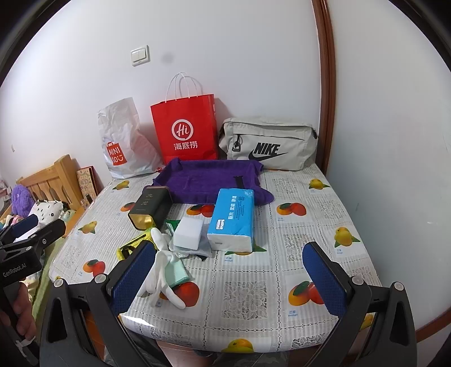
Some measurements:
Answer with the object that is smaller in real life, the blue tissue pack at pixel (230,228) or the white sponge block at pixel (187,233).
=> the white sponge block
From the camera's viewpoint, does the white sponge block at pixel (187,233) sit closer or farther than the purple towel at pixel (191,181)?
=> closer
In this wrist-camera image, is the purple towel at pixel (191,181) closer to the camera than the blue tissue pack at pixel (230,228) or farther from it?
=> farther
